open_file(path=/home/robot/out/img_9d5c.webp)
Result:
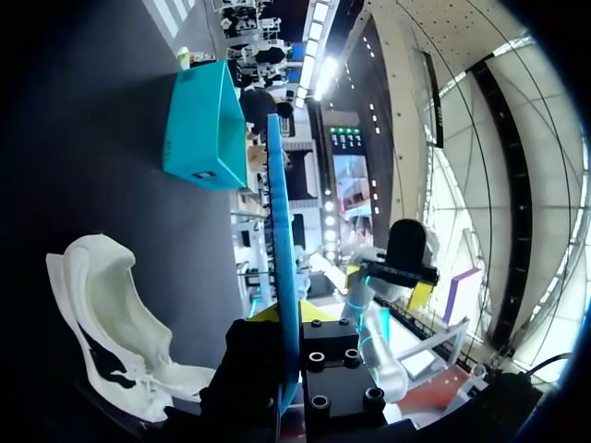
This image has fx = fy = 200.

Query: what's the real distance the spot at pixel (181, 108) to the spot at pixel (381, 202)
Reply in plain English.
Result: The Euclidean distance from the spot at pixel (181, 108) to the spot at pixel (381, 202) measures 6.54 m.
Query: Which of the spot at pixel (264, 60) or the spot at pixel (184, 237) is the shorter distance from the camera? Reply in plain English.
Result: When the spot at pixel (264, 60) and the spot at pixel (184, 237) are compared by distance to the camera, the closer is the spot at pixel (184, 237).
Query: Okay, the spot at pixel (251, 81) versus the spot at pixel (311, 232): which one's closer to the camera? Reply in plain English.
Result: Between the spot at pixel (311, 232) and the spot at pixel (251, 81), the nearer to the camera turns out to be the spot at pixel (251, 81).
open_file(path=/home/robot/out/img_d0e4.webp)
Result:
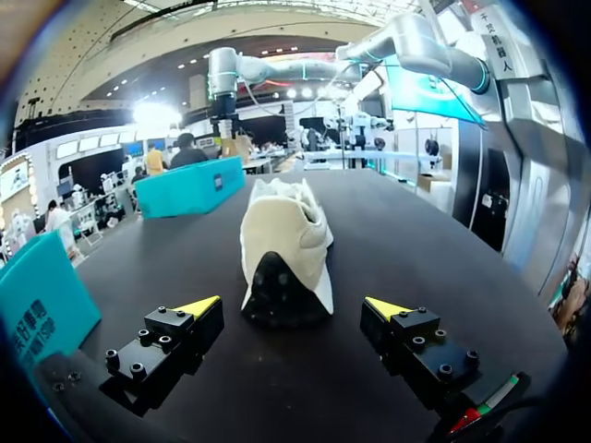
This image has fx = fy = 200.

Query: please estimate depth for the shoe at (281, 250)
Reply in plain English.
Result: The depth of the shoe at (281, 250) is 0.14 m.
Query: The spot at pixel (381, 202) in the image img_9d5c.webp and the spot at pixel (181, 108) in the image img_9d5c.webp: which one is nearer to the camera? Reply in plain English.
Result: Looking at the spot at pixel (381, 202) in the image img_9d5c.webp and the spot at pixel (181, 108) in the image img_9d5c.webp, the camera sits closer to the spot at pixel (181, 108) in the image img_9d5c.webp.
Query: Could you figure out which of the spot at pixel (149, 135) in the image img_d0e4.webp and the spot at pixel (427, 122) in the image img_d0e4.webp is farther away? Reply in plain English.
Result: Comparing the spot at pixel (427, 122) in the image img_d0e4.webp and the spot at pixel (149, 135) in the image img_d0e4.webp, the more distant object is the spot at pixel (149, 135) in the image img_d0e4.webp.
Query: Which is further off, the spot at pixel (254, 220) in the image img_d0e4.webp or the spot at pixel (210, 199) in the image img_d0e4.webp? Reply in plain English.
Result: In terms of distance to the camera, between the spot at pixel (254, 220) in the image img_d0e4.webp and the spot at pixel (210, 199) in the image img_d0e4.webp the larger belongs to the spot at pixel (210, 199) in the image img_d0e4.webp.
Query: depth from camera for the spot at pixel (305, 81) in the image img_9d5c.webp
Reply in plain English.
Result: From where the picture was taken, the spot at pixel (305, 81) in the image img_9d5c.webp is about 5.29 m away.
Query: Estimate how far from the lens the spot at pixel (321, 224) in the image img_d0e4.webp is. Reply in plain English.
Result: From where the picture was taken, the spot at pixel (321, 224) in the image img_d0e4.webp is about 0.19 m away.
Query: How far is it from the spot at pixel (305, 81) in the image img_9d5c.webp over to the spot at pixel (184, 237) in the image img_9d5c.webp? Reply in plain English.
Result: The segment joining the spot at pixel (305, 81) in the image img_9d5c.webp and the spot at pixel (184, 237) in the image img_9d5c.webp has a length of 6.94 m.
